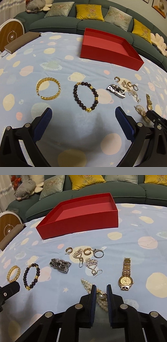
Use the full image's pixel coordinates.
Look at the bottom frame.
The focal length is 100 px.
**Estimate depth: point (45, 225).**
0.260 meters

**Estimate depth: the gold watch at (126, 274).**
0.145 meters

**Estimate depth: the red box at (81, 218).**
0.234 meters

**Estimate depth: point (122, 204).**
0.355 meters

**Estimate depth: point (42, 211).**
0.973 meters

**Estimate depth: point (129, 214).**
0.280 meters

